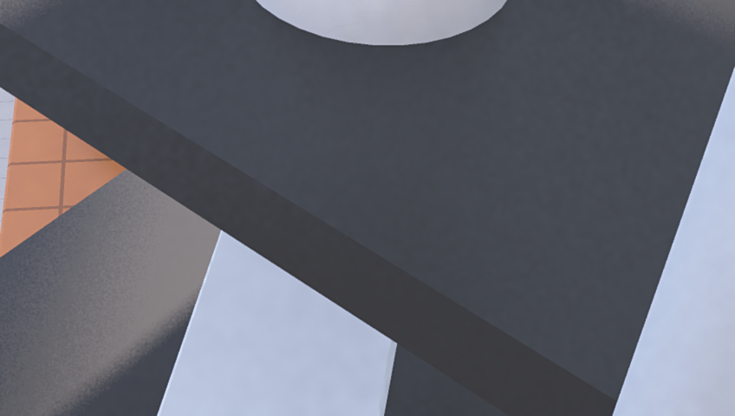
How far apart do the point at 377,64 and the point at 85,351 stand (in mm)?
200

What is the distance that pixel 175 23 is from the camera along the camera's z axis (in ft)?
0.738

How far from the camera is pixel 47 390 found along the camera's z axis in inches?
14.58

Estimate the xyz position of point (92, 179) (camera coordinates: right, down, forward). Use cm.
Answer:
(-16.2, -1.7, 70.5)

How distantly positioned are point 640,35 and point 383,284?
80mm

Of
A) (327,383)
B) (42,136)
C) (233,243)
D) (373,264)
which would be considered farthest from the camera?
(42,136)

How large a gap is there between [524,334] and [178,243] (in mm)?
257

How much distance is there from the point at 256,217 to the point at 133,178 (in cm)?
24.6

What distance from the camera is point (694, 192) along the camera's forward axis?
0.439 ft

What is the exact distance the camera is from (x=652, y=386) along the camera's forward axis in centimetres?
15.2

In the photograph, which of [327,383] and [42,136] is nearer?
[327,383]

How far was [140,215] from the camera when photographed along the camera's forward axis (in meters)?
0.426

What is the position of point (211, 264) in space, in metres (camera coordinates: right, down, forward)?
(-0.048, 0.018, 0.370)

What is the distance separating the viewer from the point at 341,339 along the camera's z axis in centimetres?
35.3

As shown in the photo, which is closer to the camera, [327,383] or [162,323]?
[327,383]

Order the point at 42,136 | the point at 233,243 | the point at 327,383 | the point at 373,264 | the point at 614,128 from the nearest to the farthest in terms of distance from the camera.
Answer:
the point at 373,264 → the point at 614,128 → the point at 327,383 → the point at 233,243 → the point at 42,136

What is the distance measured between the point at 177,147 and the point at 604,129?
7.5 centimetres

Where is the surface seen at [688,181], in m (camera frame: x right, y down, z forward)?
(0.054, -0.004, 0.202)

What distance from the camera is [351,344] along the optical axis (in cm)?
35.1

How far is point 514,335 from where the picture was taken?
0.578 feet

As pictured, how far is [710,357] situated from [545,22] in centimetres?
10.5

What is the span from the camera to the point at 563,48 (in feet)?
0.744
